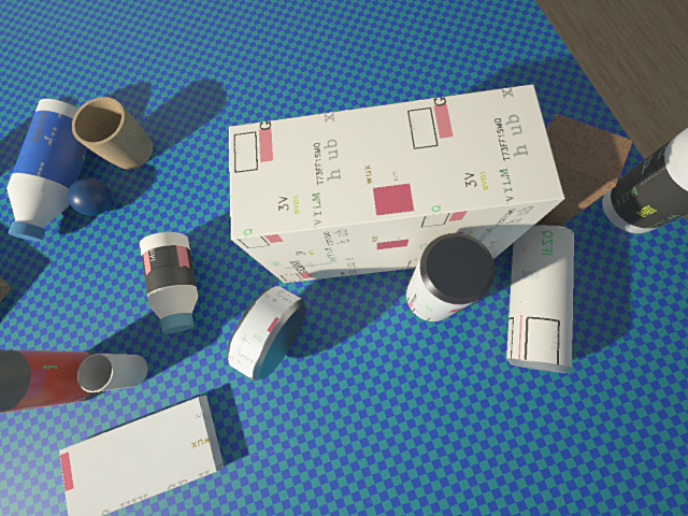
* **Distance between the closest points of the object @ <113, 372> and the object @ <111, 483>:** 0.03m
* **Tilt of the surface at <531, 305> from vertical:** 53°
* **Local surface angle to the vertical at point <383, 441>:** 90°
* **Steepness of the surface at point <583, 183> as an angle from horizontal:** 90°
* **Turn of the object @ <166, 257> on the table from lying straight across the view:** 74°
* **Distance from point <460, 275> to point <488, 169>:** 0.08m
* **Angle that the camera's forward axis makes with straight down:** 15°
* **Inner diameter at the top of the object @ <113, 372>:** 0.03m
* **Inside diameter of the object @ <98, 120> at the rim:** 0.05m
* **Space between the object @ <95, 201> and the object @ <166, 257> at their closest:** 0.08m
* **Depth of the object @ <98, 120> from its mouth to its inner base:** 0.06m
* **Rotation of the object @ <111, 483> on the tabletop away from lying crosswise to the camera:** 20°
